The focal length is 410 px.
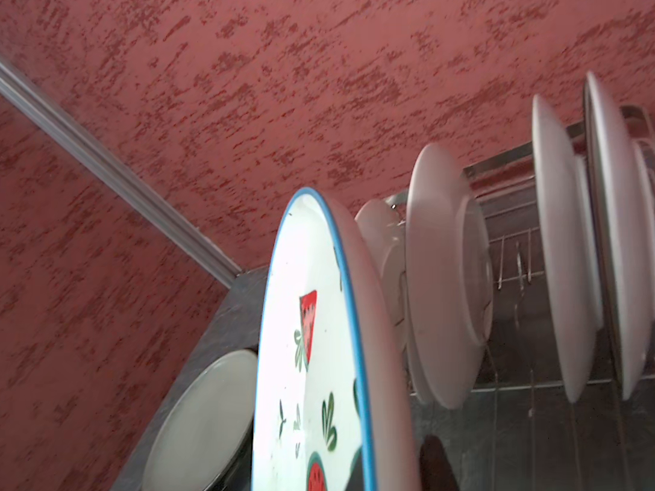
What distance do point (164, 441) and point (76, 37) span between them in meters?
0.554

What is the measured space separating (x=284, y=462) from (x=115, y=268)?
28.35 inches

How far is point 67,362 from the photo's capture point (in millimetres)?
753

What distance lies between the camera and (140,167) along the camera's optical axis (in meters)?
0.829

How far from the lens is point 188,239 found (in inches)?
36.01

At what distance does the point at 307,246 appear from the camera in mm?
186

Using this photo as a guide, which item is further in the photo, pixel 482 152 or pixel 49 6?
pixel 49 6

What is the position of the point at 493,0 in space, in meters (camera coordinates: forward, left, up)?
(0.386, -0.170, 0.236)

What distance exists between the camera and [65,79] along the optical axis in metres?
0.723

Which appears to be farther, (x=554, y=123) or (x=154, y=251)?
(x=154, y=251)

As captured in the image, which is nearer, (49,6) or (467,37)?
(467,37)

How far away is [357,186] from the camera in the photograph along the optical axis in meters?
0.651

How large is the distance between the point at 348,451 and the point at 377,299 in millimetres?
76

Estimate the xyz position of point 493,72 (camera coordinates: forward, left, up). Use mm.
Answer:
(437, -191, 187)

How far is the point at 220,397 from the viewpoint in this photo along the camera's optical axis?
2.057 feet

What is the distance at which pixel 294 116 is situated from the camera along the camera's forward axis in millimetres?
595

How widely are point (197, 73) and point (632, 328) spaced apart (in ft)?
1.976

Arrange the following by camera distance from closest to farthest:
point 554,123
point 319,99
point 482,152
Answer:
point 554,123 < point 482,152 < point 319,99

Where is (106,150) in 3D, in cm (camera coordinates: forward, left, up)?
(82.2, 39.5, 16.6)

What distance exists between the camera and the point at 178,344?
2.896 ft

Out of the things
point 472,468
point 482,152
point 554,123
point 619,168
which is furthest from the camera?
point 482,152

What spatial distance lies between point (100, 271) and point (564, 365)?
0.805m

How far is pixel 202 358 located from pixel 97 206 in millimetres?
326
